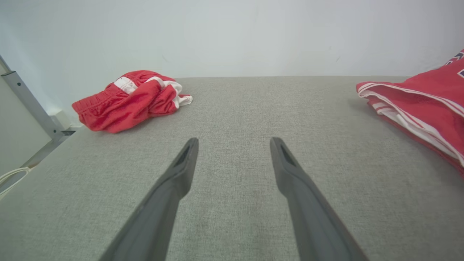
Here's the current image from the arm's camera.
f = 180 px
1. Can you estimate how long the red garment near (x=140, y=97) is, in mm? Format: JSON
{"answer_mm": 157}
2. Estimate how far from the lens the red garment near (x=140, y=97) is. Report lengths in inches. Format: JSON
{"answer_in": 10.4}
